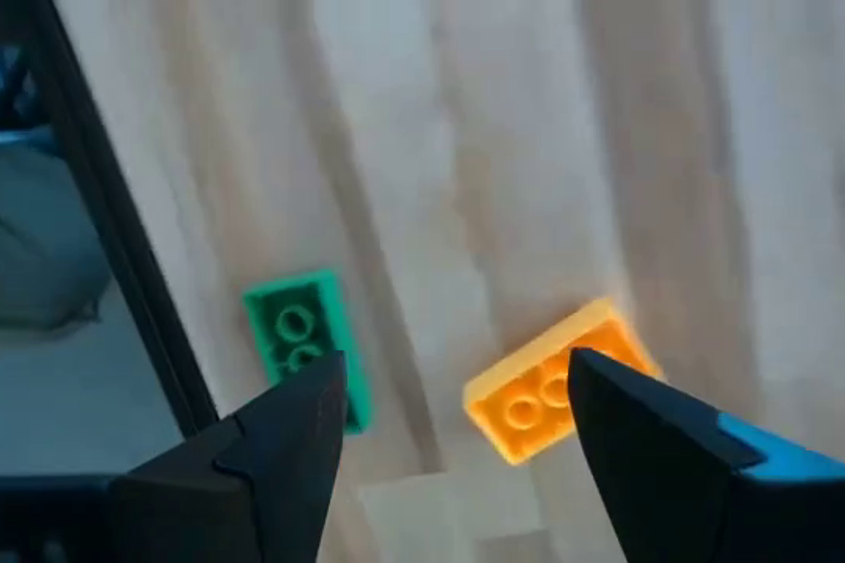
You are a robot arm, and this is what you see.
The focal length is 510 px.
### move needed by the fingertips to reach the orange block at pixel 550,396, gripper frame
41 mm to the right, 51 mm down and 67 mm forward

